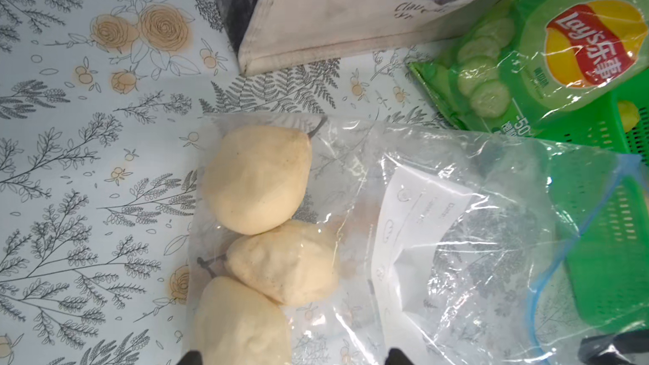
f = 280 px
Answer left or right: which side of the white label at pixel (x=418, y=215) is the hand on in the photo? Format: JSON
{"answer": "left"}
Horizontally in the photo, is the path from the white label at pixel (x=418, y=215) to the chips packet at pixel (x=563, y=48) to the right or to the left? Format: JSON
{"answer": "right"}
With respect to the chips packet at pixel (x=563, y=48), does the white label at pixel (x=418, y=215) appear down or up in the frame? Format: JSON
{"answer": "down"}
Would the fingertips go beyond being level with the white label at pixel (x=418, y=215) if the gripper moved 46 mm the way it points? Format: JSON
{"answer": false}
